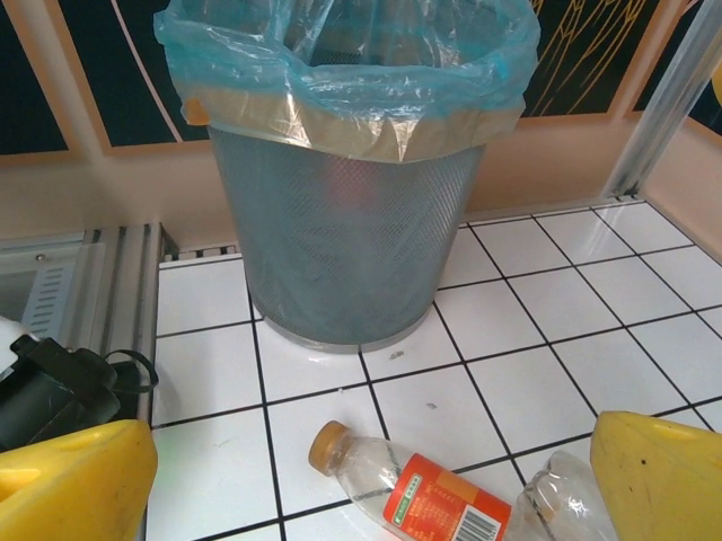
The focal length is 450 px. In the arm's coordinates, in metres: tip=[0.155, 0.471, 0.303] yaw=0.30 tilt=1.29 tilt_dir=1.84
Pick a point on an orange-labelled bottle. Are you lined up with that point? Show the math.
Orange-labelled bottle: at (440, 502)
Spot straight below the gripper: below the picture
Offset right in the picture ≈ 0.068 m
Offset up in the picture ≈ 0.072 m
Picture right, in the arm's axes = (cos(yaw), sin(yaw)) = (cos(0.30), sin(0.30)) = (0.955, 0.296)
Picture up, in the arm's axes = (-sin(yaw), cos(yaw)) = (-0.296, 0.955)
Move = offset right · picture right + offset up · picture up = 0.068 · (0.955, 0.296) + 0.072 · (-0.296, 0.955) = (0.044, 0.089) m
New position = tip + move = (0.155, 0.471) + (0.044, 0.089) = (0.199, 0.560) m
Length of the move = √(0.044² + 0.089²) = 0.099 m
Lined up (within 0.02 m)? 0.099 ≥ 0.02, so no
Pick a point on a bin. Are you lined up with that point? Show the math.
Bin: at (339, 225)
Spot straight below the gripper: below the picture
Offset right in the picture ≈ -0.010 m
Offset up in the picture ≈ 0.212 m
Picture right, in the arm's axes = (cos(yaw), sin(yaw)) = (cos(0.30), sin(0.30)) = (0.955, 0.296)
Picture up, in the arm's axes = (-sin(yaw), cos(yaw)) = (-0.296, 0.955)
Move = offset right · picture right + offset up · picture up = -0.010 · (0.955, 0.296) + 0.212 · (-0.296, 0.955) = (-0.072, 0.199) m
New position = tip + move = (0.155, 0.471) + (-0.072, 0.199) = (0.083, 0.670) m
Length of the move = √((-0.072)² + 0.199²) = 0.212 m
Lined up (within 0.02 m)? 0.212 ≥ 0.02, so no
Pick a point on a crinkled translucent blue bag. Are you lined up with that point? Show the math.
Crinkled translucent blue bag: at (339, 56)
Spot straight below the gripper: below the picture
Offset right in the picture ≈ -0.020 m
Offset up in the picture ≈ 0.421 m
Picture right, in the arm's axes = (cos(yaw), sin(yaw)) = (cos(0.30), sin(0.30)) = (0.955, 0.296)
Picture up, in the arm's axes = (-sin(yaw), cos(yaw)) = (-0.296, 0.955)
Move = offset right · picture right + offset up · picture up = -0.020 · (0.955, 0.296) + 0.421 · (-0.296, 0.955) = (-0.144, 0.396) m
New position = tip + move = (0.155, 0.471) + (-0.144, 0.396) = (0.011, 0.867) m
Length of the move = √((-0.144)² + 0.396²) = 0.421 m
Lined up (within 0.02 m)? 0.421 ≥ 0.02, so no
